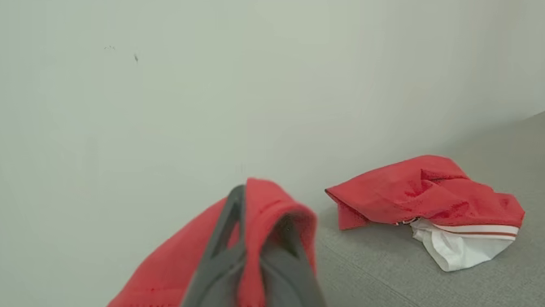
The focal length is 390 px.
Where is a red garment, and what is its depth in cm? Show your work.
Pixel: (419, 188)
Endpoints: (326, 190), (513, 196)
Apparent size = √((513 - 326)² + (196 - 190)²) = 187 px
Real size ≈ 24.8 cm
Depth = focal length × real size / apparent size = 390 × 24.8 / 187 = 51.7 cm
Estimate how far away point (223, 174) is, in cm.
65.6
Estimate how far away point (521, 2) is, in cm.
102.2
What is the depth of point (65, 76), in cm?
48.0
